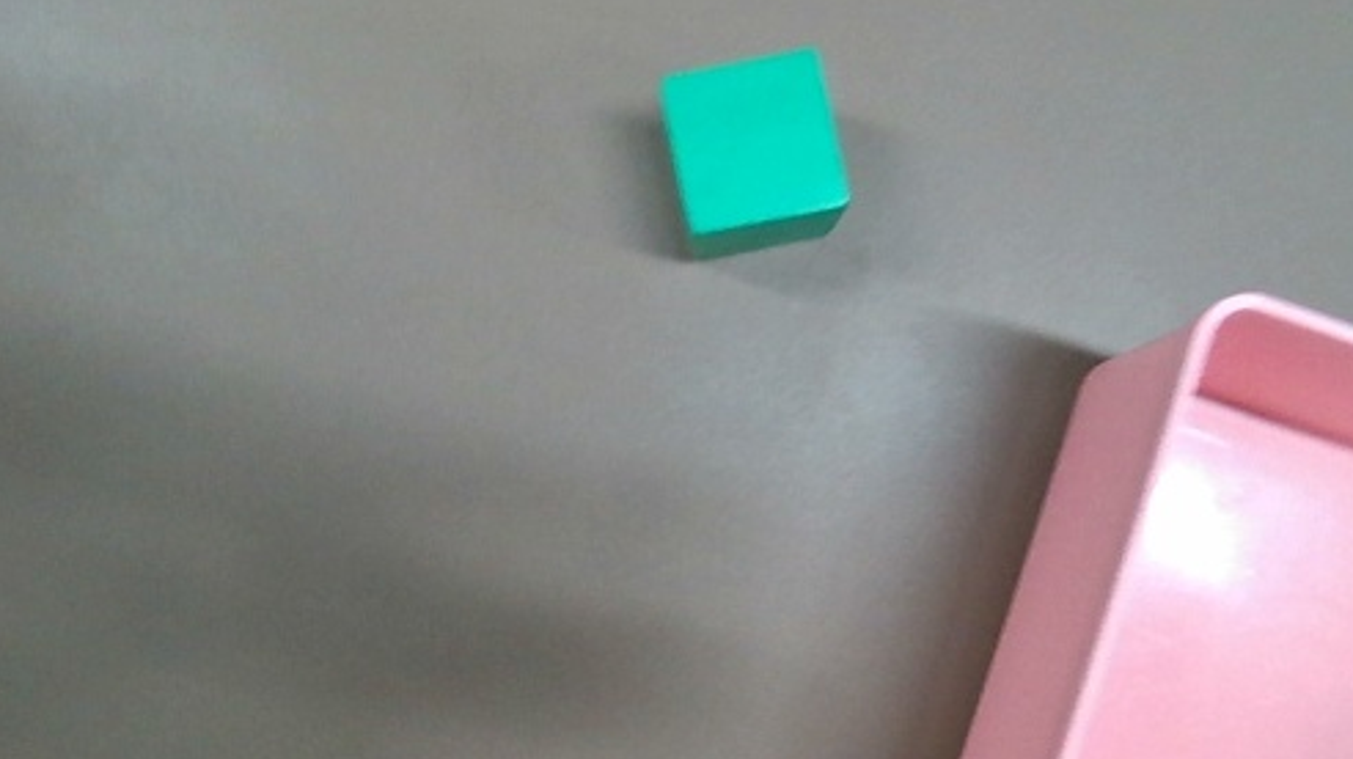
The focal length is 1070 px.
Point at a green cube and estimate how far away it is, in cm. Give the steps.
Pixel: (757, 149)
Edges: (672, 169), (839, 137)
Size in pixels = √((839 − 672)² + (169 − 137)²) = 170 px
True size ≈ 5.1 cm
Depth = focal length × true size / size in pixels = 1070 × 5.1 / 170 = 32.1 cm
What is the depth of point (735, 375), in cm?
36.5
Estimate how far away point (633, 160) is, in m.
0.36
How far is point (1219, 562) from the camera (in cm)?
37.2
